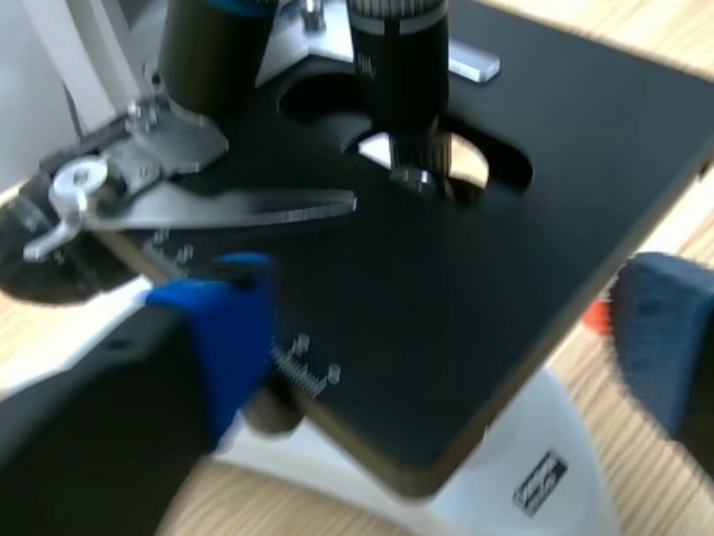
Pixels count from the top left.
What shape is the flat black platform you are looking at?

It is a flat rectangular plate with rounded corners.

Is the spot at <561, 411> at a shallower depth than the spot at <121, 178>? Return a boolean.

false

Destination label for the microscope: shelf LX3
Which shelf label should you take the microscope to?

The microscope should go to shelf LX3.

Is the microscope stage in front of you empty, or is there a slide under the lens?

No slide under the lens

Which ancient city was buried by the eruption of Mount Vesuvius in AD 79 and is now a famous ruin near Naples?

The city was Pompeii.

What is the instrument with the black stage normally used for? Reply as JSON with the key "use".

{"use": "viewing very small things magnified"}

